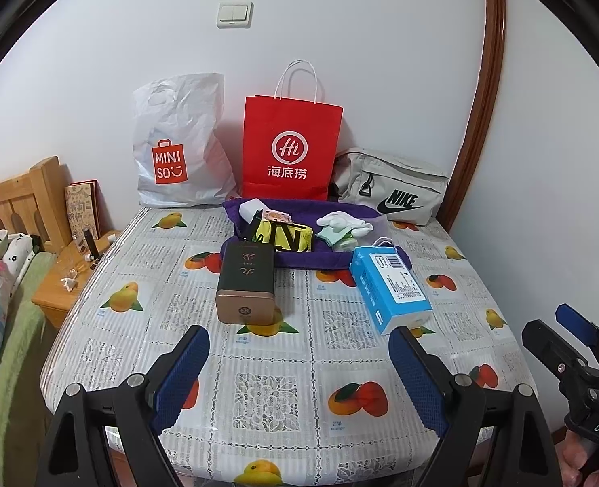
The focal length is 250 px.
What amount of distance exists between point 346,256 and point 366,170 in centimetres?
28.7

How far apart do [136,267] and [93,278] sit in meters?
0.098

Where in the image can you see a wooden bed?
(17, 190)

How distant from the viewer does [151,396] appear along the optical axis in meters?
0.059

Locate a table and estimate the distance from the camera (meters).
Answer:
[262,384], 0.275 meters

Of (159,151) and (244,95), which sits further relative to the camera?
(244,95)

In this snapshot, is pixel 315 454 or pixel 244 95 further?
pixel 244 95

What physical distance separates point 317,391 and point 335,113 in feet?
1.838

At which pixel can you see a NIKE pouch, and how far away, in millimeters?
(391, 186), 626 millimeters

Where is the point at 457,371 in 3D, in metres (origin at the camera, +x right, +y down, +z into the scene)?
(0.264, 0.207, 0.310)

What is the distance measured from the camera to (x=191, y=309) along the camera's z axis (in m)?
0.350

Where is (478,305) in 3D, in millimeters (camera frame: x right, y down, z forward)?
(411, 135, 447)

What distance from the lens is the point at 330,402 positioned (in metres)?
0.266

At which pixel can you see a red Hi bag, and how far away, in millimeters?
[291,146], 567 millimeters

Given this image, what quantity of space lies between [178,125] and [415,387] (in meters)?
0.562

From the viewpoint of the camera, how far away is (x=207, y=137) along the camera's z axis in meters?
0.475

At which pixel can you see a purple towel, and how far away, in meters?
(324, 259), 0.450 meters

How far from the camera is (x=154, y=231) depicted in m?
0.492

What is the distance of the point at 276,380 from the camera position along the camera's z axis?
0.927 ft

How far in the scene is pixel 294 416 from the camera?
0.801ft

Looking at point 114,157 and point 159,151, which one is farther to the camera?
point 114,157

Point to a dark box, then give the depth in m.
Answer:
(247, 284), 0.330 m

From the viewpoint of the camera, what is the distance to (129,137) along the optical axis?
1.932 feet
